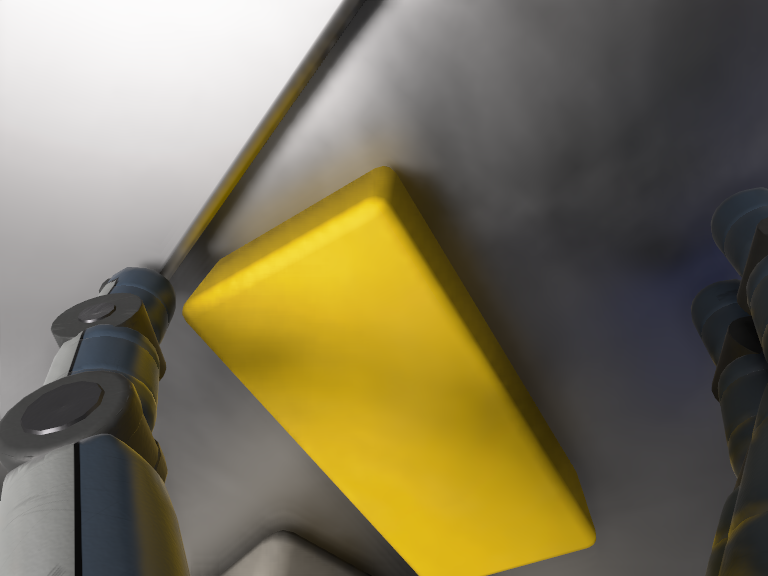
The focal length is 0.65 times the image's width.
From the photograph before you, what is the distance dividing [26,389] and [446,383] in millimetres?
136

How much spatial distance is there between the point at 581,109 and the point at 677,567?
18.9 cm

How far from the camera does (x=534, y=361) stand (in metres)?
0.158

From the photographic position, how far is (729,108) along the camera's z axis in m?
0.119

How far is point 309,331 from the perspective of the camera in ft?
0.399

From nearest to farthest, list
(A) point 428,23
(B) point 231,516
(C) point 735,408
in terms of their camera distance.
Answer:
1. (C) point 735,408
2. (A) point 428,23
3. (B) point 231,516

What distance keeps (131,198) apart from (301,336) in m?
0.056

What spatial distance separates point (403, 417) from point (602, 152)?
8.4 centimetres

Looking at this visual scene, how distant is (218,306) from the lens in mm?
120

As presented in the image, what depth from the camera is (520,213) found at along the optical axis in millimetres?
135

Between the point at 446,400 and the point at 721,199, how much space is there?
0.087 meters

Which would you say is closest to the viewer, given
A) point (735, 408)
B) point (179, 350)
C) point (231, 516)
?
point (735, 408)

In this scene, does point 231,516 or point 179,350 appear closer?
point 179,350

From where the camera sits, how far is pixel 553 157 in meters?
0.127

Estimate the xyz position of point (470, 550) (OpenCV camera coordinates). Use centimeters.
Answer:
(2.7, 8.2, 15.9)

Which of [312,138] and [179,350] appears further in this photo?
[179,350]

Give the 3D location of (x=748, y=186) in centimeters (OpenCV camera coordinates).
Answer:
(9.2, -2.6, 12.7)

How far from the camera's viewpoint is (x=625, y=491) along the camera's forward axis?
7.23 inches

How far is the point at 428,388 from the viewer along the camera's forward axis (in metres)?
0.128

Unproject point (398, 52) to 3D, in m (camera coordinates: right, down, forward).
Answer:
(0.003, -0.055, 0.118)

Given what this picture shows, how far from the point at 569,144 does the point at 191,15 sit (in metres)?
0.091

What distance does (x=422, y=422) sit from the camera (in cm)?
13.4

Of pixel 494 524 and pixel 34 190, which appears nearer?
pixel 34 190
